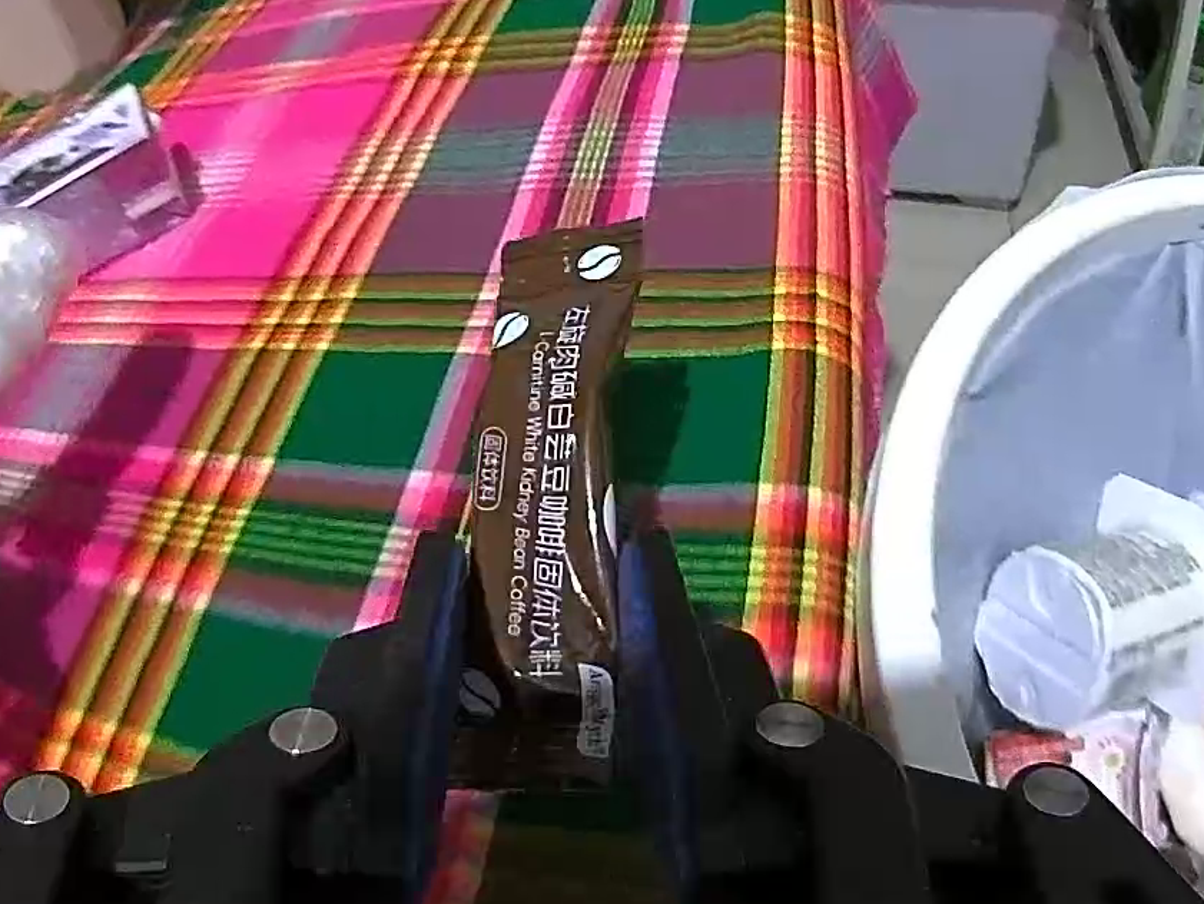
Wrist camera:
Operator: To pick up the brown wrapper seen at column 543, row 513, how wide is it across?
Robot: It's about 0.021 meters across.
